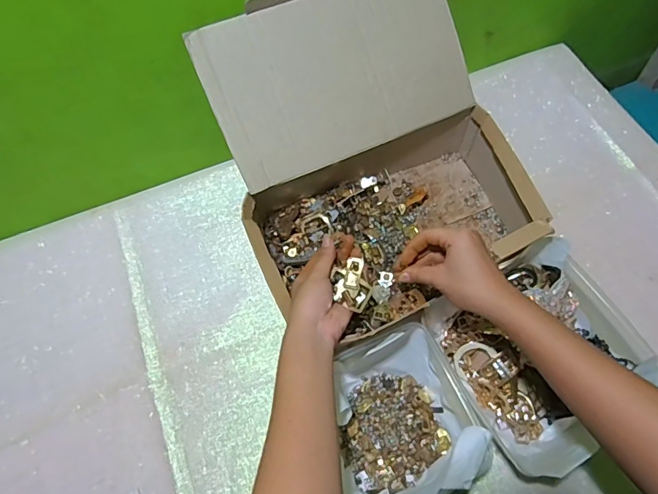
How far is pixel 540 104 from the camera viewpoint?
71.7 centimetres

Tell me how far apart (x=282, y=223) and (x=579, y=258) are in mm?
409

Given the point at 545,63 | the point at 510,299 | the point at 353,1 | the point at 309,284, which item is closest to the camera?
the point at 510,299

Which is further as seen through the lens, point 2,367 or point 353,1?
point 2,367

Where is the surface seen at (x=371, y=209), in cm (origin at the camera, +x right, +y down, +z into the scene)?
(6.0, -5.3, 63.1)

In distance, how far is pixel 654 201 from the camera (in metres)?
0.612

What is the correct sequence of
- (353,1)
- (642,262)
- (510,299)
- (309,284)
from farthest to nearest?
1. (642,262)
2. (353,1)
3. (309,284)
4. (510,299)

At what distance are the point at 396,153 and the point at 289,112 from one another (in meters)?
0.172

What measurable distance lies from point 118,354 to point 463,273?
440 millimetres

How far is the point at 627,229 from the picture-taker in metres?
0.607

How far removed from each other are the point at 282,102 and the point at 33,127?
0.300m

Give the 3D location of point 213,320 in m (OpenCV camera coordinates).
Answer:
(-0.147, 0.093, 0.613)

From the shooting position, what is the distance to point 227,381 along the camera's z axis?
1.879 feet

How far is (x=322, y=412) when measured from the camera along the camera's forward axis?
1.318 feet

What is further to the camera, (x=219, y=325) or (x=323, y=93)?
(x=219, y=325)

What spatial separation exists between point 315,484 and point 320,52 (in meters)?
0.445

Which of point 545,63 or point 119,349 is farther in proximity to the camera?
point 545,63

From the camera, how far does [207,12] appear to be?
0.508 meters

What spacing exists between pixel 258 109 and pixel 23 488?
1.637ft

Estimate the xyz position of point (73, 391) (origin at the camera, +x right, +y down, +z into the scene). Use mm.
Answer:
(-307, 173, 591)

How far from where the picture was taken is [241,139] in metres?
0.541

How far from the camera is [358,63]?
553 mm

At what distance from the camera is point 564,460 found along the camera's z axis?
1.420 ft
